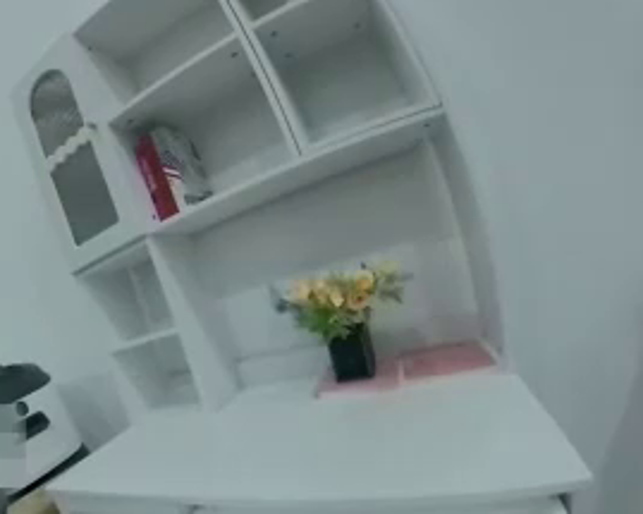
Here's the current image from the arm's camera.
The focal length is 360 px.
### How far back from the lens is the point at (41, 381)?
About 98.4 cm.

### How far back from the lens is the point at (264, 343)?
About 109.0 cm.

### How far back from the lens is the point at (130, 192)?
About 86.3 cm.

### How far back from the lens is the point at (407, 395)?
About 74.9 cm.

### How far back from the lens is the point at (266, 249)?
About 107.8 cm.

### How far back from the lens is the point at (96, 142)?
About 85.7 cm.

